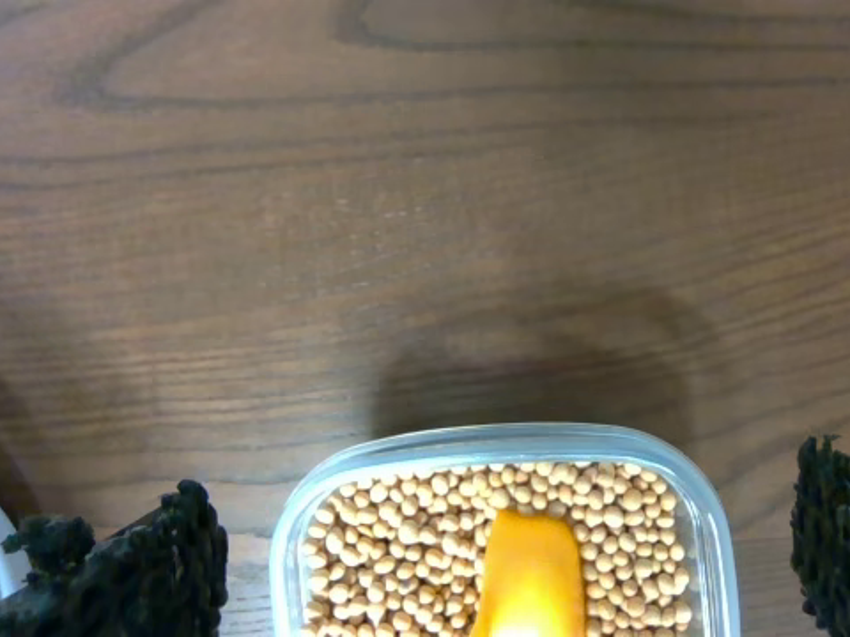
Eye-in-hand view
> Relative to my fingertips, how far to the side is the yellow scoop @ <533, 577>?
Probably 0.6 inches right.
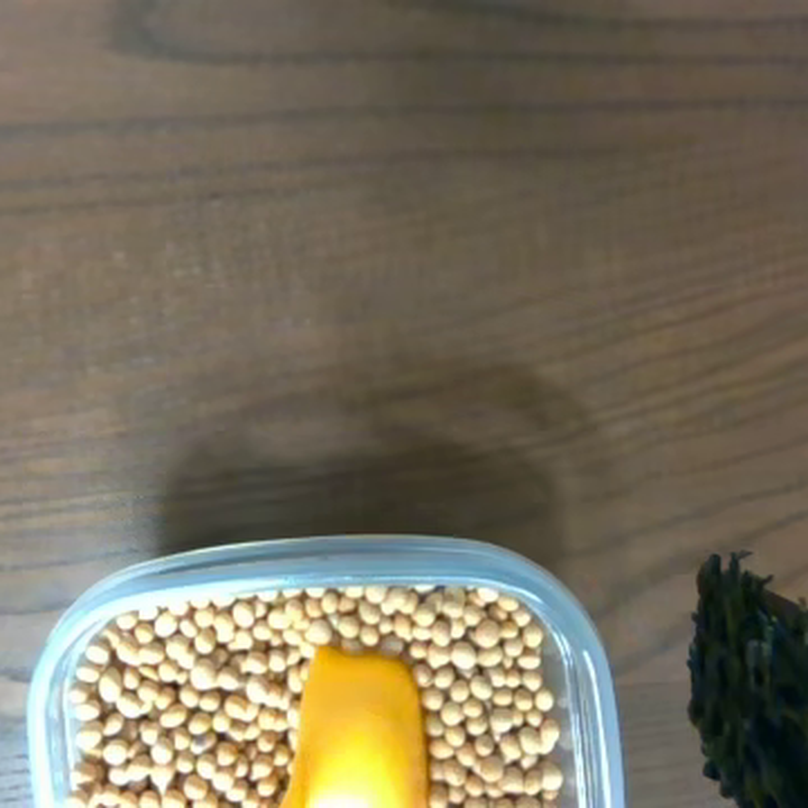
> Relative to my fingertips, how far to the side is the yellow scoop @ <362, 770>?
Probably 0.6 inches right.
